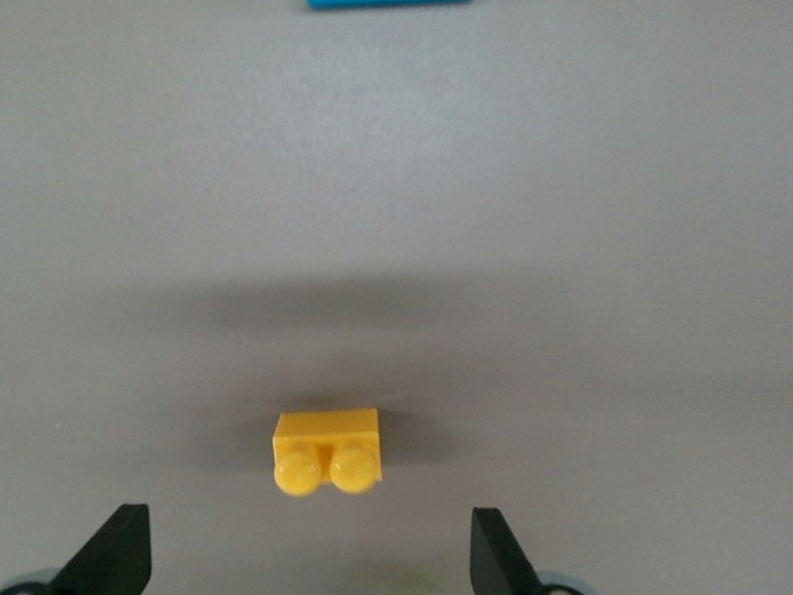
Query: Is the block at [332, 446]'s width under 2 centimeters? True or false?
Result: false
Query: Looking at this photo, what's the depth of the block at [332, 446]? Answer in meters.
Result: approximately 0.327 meters
